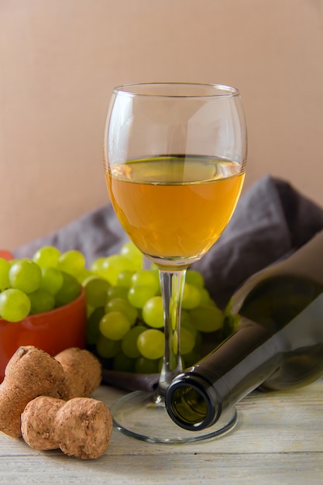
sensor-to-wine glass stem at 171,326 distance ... 54.5 centimeters
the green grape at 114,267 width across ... 1.8 centimeters
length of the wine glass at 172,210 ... 17.3 centimeters
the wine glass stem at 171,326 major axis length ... 6.5 centimeters
